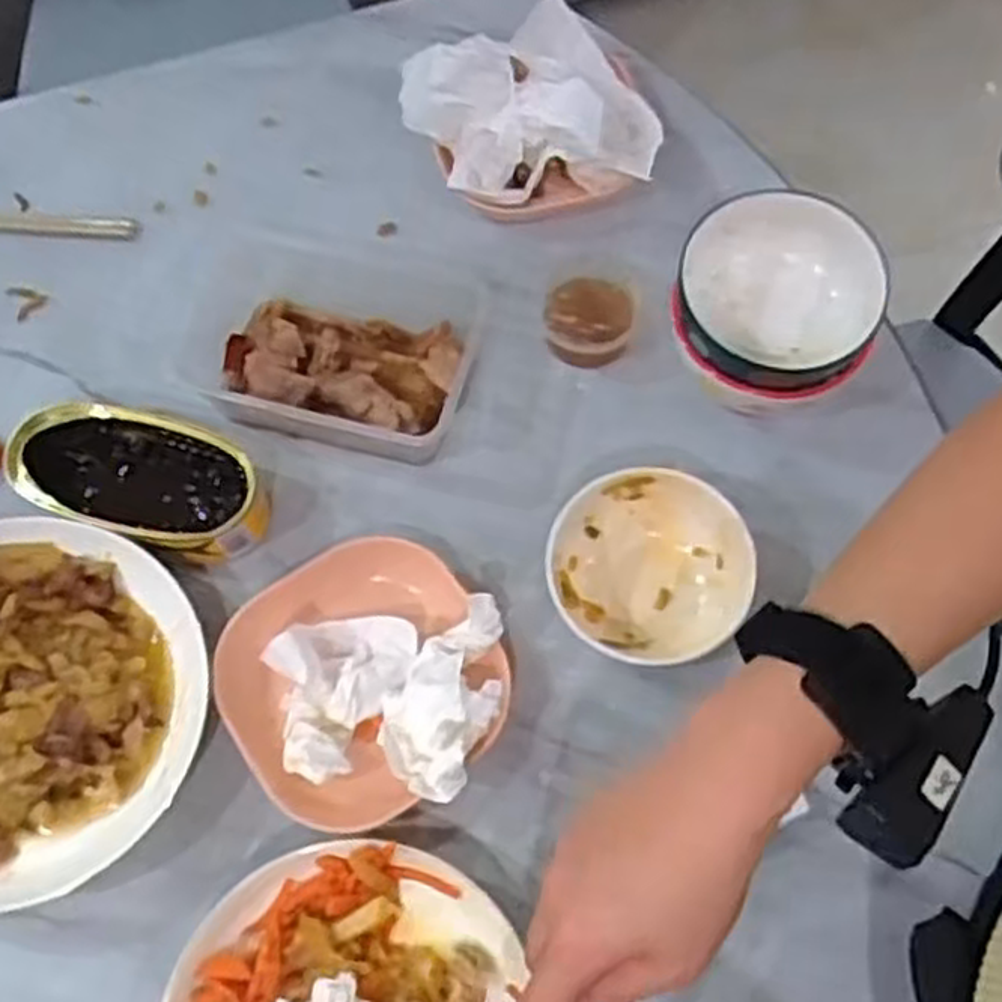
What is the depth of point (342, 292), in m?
0.640
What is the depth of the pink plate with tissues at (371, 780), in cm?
56.6
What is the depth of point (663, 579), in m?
0.560
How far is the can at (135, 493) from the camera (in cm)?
61.8
